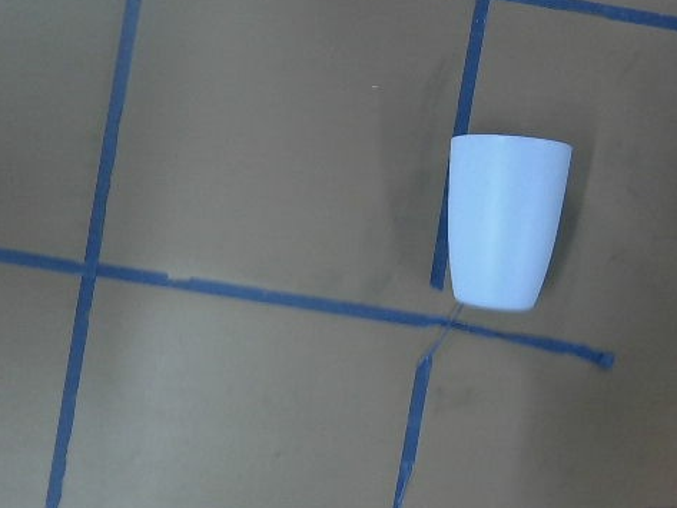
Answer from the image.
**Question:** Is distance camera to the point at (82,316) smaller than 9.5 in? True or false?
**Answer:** False

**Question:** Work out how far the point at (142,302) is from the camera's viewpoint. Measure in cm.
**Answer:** 47.7

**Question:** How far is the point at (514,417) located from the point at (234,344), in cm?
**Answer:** 20.7

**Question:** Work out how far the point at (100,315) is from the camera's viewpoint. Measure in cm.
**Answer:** 47.8

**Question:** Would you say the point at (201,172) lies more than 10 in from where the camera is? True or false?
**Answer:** True

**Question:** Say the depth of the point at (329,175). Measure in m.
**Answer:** 0.475

